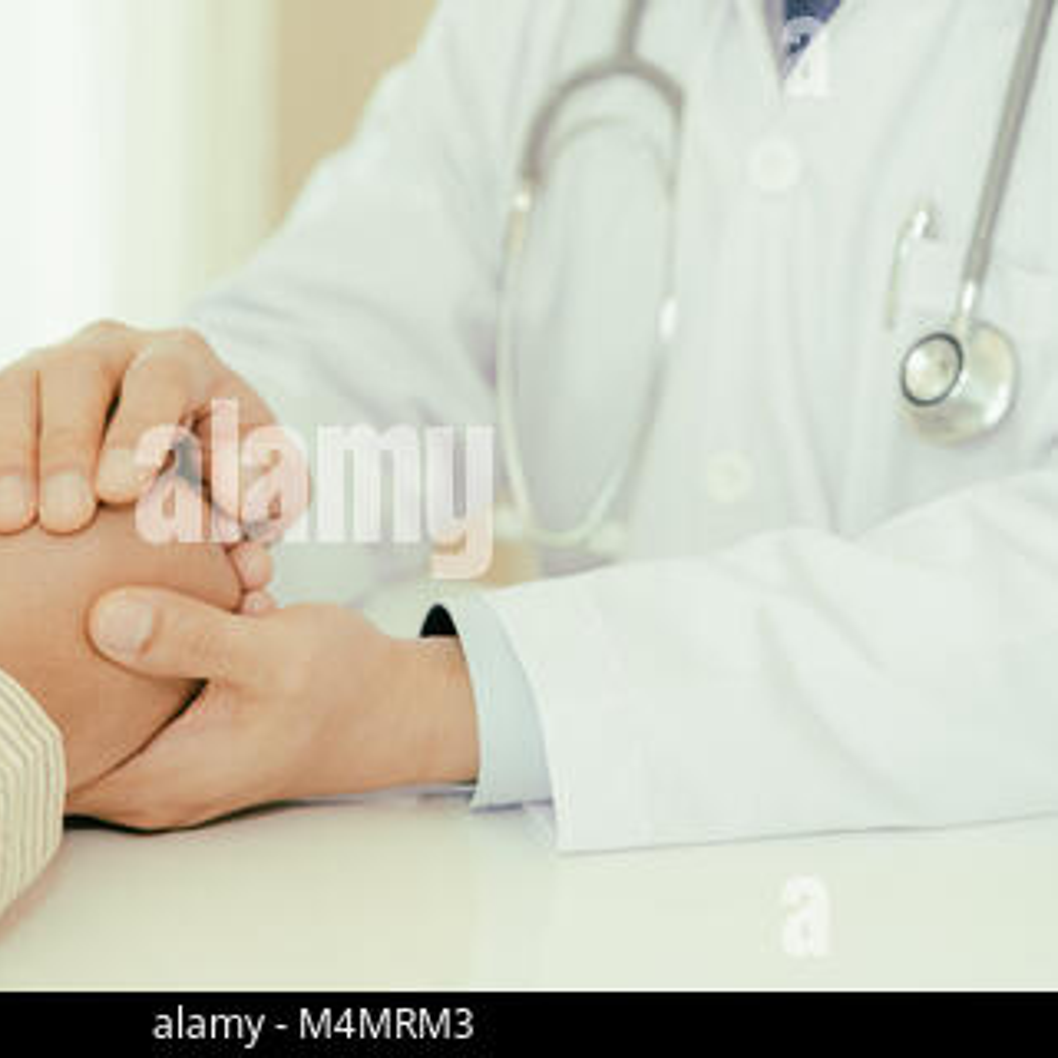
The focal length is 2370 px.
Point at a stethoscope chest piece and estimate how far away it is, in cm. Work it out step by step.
Position in the image: (960, 381)
Endpoints: (914, 424), (1006, 338)
Size in the image = sqrt((1006 - 914)^2 + (424 - 338)^2) = 126 px
Physical size: about 4.7 cm
Distance from the camera = focal length * physical size / size in the image = 2370 * 4.7 / 126 = 88.4 cm
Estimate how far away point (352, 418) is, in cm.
107.0
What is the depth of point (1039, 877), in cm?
70.5
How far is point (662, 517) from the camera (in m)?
1.04
